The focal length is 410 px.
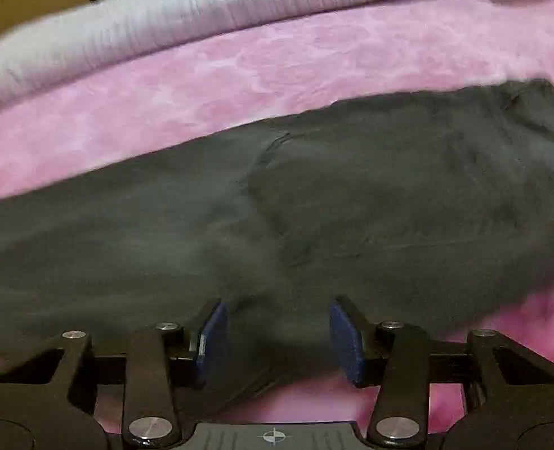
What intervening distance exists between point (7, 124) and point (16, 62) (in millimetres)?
232

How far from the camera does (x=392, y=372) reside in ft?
0.249

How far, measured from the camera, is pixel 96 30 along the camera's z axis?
2.495ft

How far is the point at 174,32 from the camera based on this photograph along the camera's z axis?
0.756m

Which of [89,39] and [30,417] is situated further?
[89,39]

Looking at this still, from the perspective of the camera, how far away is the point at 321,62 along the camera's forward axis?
0.496 m

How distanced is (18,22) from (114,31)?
2.191 m

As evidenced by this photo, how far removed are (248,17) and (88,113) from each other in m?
0.375

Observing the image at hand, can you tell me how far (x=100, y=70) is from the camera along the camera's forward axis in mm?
777

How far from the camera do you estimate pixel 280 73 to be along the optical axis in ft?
1.629

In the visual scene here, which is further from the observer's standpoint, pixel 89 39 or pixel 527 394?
pixel 89 39

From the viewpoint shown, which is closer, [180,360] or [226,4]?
[180,360]

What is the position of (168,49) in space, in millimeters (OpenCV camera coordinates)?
(-215, -346, 757)

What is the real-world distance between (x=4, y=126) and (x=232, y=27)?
1.619 ft

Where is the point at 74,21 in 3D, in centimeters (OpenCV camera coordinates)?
(-46.5, -46.5, 79.7)

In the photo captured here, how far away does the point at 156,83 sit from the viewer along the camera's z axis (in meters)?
0.594

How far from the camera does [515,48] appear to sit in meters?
0.426

